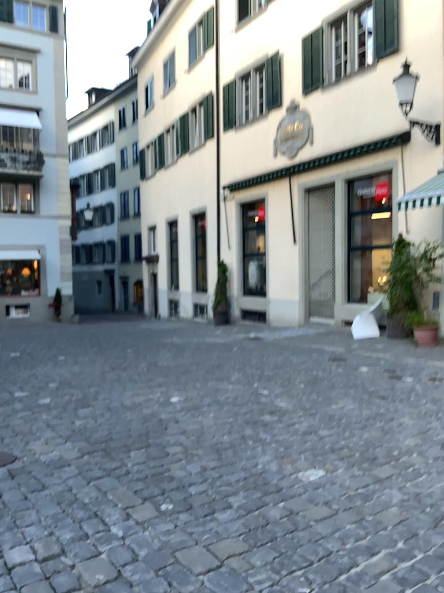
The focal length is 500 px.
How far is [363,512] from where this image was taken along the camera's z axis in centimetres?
271

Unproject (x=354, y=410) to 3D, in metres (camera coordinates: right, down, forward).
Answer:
(1.23, 1.11, 4.60)

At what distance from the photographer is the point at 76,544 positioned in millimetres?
2357

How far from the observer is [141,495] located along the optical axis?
2.88 metres

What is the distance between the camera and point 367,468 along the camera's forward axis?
330 centimetres

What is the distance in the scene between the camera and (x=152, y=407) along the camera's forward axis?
15.5 ft

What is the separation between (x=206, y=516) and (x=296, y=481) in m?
0.70

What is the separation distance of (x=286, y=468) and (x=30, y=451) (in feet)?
5.99

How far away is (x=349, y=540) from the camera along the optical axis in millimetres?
2432

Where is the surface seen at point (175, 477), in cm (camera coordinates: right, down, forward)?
(-29, 118, 314)

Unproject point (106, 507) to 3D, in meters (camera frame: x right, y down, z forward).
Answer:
(-0.63, 1.19, 2.73)

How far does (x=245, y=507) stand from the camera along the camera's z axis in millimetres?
2744

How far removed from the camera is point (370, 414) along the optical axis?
4.46 m

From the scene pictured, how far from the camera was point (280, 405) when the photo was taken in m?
4.78
